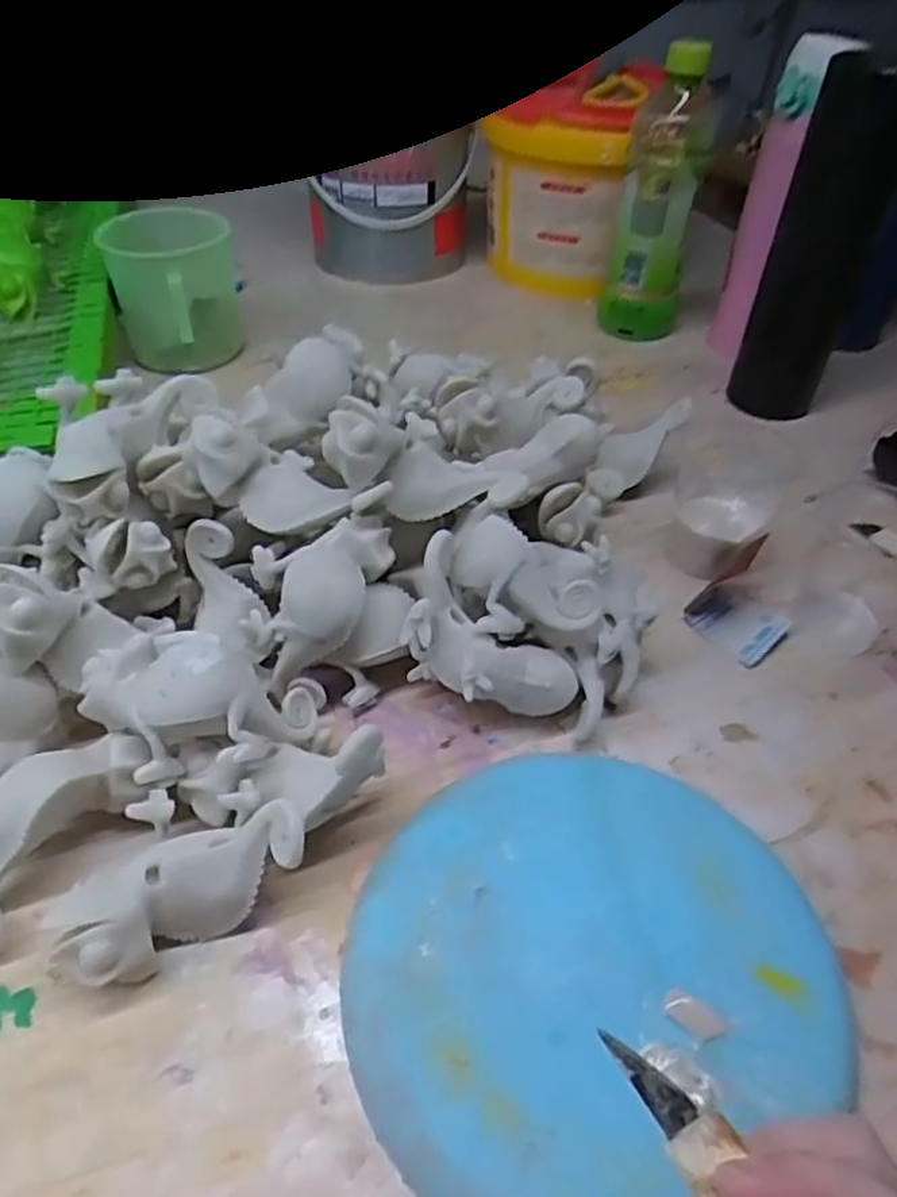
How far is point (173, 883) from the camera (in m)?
0.270
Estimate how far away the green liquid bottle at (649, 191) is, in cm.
62.5
